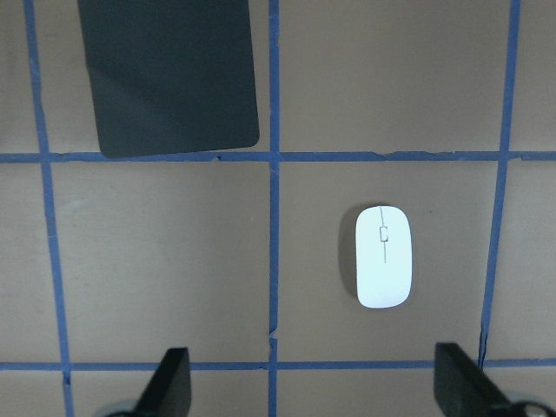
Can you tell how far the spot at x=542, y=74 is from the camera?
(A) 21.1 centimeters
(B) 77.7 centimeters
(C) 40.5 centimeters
C

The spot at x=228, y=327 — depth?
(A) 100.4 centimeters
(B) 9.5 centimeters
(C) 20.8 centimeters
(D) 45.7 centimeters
D

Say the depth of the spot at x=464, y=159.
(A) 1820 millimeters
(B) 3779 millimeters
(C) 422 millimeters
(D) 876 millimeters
C

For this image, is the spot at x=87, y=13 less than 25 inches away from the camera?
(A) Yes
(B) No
A

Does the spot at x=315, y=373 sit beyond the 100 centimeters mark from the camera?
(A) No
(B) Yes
A

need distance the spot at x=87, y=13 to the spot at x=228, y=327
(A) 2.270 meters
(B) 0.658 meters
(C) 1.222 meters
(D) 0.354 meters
D

